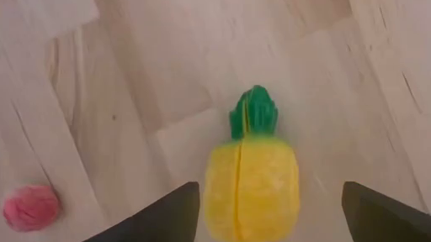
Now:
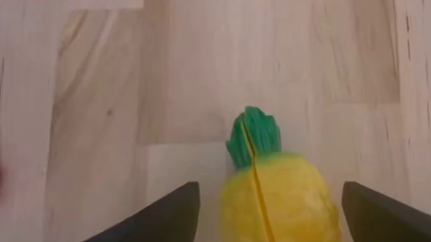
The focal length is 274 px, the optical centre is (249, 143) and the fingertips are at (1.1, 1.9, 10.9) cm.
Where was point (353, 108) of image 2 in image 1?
[312, 36]
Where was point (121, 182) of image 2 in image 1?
[148, 169]
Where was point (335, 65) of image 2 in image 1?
[284, 1]
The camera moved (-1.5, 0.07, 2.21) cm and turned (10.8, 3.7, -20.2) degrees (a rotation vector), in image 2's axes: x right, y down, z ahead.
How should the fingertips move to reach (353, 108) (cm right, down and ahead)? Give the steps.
Match in image 1: (312, 36)
Lens distortion: small
Without the rotation = (312, 36) rotated by (-10.8, -3.7, 20.2) degrees = (314, 115)
Parallax in x = 314 - 353 = -39 px
Pixels from centre = 314 - 249 = 65 px
Depth = (focal length * move right - pixels from centre * move ahead) / parallax = (274 * (-1.5) - 65 * 2.21) / (-39) = (-411 - 143.65) / (-39) = -554.65 / (-39) = 14.2 cm
Right of the camera = (x - centre x) * depth / focal length = (353 - 249) * 14.2 / 274 = 5.4 cm
Down from the camera = (y - centre y) * depth / focal length = (108 - 143) * 14.2 / 274 = -1.8 cm
From the fingertips = (right, down, depth) - fingertips = (5.4, -1.8, 14.2) - (1.1, 1.9, 10.9) = (4.3, -3.7, 3.3) cm
Is that point where the fingertips would close? no
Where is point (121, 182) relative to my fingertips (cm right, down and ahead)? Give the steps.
Match in image 1: (148, 169)
Lens distortion: small
Without the rotation = (148, 169) rotated by (-10.8, -3.7, 20.2) degrees = (113, 181)
Parallax in x = 113 - 121 = -8 px, too small to triangulate
Estimated depth ~ 13.7 cm
Right of the camera = (x - centre x) * depth / focal length = (121 - 249) * 13.7 / 274 = -6.4 cm
Down from the camera = (y - centre y) * depth / focal length = (182 - 143) * 13.7 / 274 = 1.9 cm
From the fingertips = (right, down, depth) - fingertips = (-6.4, 1.9, 13.7) - (1.1, 1.9, 10.9) = (-7.5, 0.0, 2.8) cm
Is that point where the fingertips would close? no
